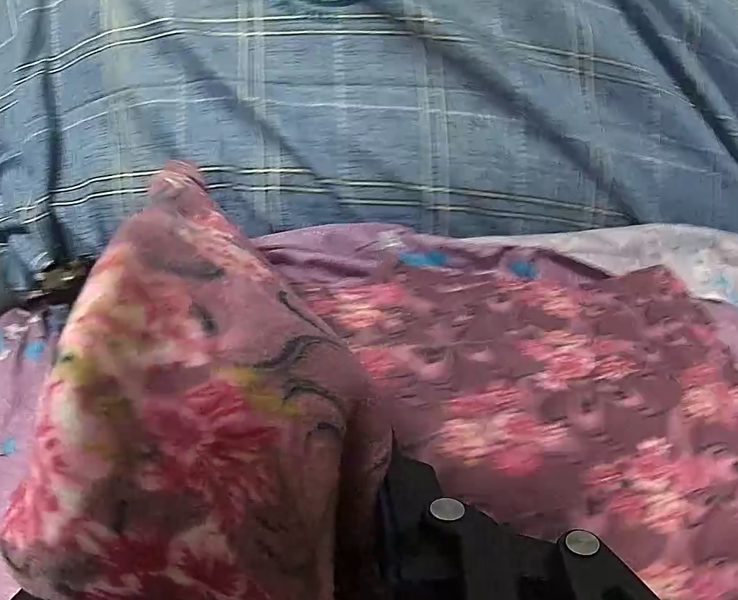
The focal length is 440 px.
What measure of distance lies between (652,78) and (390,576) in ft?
1.684

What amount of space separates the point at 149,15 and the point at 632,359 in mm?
399

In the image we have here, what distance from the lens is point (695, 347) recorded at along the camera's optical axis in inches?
9.76

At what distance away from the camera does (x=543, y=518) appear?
0.181 m

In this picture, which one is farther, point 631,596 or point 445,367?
point 445,367

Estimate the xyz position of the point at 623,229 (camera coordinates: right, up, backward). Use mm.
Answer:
(259, 71, -392)

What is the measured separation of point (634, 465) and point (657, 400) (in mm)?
55

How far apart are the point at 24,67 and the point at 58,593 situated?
39.1 centimetres

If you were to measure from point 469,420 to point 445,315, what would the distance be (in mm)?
72

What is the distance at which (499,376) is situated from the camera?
25.3 centimetres

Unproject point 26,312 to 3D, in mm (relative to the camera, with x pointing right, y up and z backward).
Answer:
(-298, -9, -302)

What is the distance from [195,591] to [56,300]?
35.1 cm

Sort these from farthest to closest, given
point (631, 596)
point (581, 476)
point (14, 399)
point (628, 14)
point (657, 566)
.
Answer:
point (628, 14) → point (14, 399) → point (581, 476) → point (657, 566) → point (631, 596)

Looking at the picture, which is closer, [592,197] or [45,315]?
[45,315]

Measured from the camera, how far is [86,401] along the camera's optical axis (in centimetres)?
5.9

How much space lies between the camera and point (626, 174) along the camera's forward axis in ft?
1.317

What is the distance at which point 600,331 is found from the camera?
0.879 feet

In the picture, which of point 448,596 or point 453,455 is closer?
point 448,596

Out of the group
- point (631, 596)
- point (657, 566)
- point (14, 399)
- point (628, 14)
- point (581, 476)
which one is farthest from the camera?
point (628, 14)

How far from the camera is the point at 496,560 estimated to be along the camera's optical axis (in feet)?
0.212

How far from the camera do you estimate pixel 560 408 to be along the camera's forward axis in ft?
0.769

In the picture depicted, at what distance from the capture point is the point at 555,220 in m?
0.430

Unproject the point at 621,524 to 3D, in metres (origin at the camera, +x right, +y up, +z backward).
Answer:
(0.128, -0.108, -0.172)
